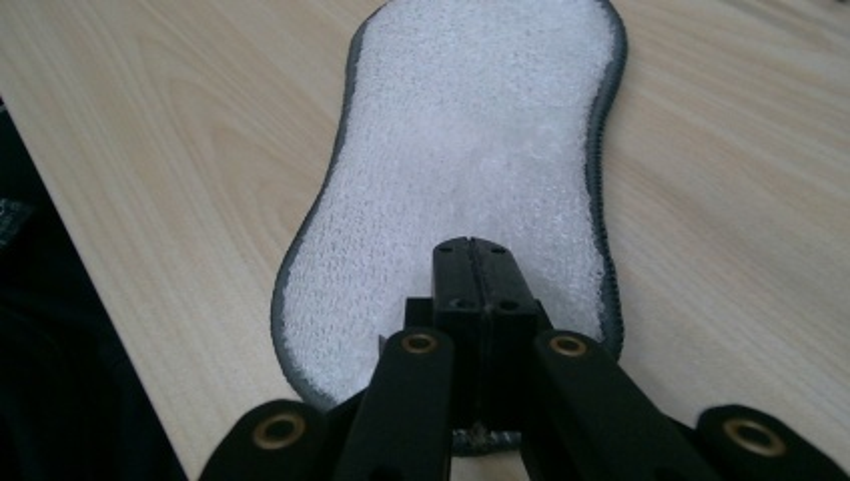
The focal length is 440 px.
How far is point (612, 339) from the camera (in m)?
0.116
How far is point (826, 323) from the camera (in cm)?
11.3
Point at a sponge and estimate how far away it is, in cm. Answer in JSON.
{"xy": [482, 85], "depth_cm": 15.6}
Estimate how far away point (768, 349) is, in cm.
11.3
